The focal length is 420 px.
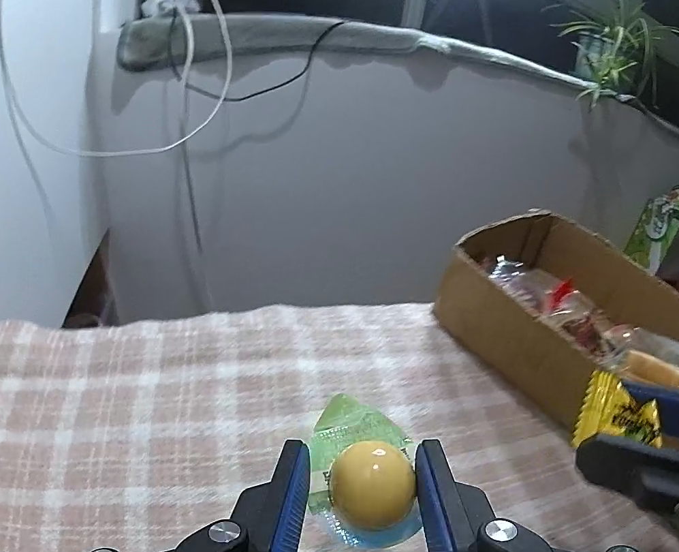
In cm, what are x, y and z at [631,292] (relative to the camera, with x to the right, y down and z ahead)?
(25.0, 0.5, 29.8)

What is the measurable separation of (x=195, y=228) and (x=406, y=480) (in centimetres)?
60.7

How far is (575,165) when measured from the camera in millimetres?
690

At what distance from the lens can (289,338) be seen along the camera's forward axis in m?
0.257

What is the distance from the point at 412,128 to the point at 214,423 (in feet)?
1.772

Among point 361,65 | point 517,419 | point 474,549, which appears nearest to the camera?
point 474,549

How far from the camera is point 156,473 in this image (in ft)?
0.560

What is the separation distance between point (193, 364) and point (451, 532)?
0.193 m

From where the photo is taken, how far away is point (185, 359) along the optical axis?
0.232 metres

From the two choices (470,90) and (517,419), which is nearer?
(517,419)

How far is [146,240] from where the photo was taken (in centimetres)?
63.2

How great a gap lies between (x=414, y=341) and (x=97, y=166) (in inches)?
20.59

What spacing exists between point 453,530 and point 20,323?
0.971ft

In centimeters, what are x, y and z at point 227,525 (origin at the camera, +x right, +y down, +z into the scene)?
(-2.4, 5.0, 7.2)

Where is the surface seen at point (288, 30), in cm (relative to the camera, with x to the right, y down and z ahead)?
(-7.2, -33.6, 49.7)

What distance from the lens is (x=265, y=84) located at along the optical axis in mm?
538

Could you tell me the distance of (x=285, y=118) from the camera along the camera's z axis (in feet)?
1.880

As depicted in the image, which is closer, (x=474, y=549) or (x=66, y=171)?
(x=474, y=549)

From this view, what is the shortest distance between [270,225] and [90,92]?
356 mm

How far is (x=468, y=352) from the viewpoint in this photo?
26.7 centimetres

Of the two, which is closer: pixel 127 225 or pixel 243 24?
pixel 243 24

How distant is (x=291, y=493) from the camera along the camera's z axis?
0.290 ft

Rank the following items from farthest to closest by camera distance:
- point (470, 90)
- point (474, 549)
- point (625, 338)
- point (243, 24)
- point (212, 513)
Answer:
point (470, 90), point (243, 24), point (625, 338), point (212, 513), point (474, 549)
